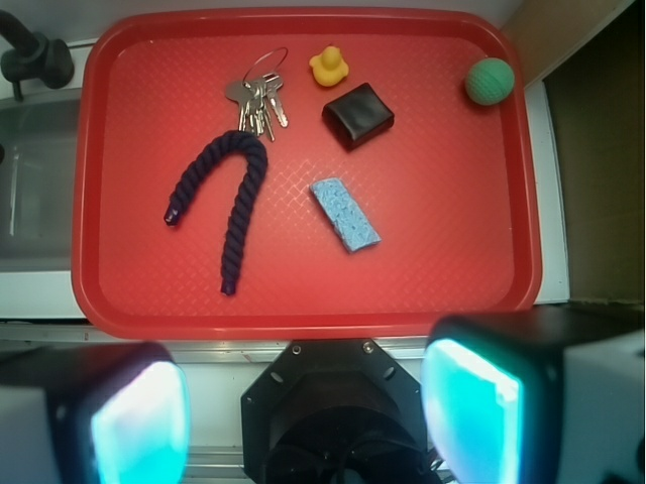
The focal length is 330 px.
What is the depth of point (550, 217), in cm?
30.5
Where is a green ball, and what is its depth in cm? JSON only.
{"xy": [489, 82], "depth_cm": 28.3}
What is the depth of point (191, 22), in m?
0.304
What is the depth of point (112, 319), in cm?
27.7
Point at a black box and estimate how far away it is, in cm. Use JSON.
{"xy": [357, 114], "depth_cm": 28.4}
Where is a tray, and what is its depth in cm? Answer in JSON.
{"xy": [112, 201], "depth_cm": 29.5}
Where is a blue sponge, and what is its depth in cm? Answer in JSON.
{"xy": [345, 213], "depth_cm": 27.6}
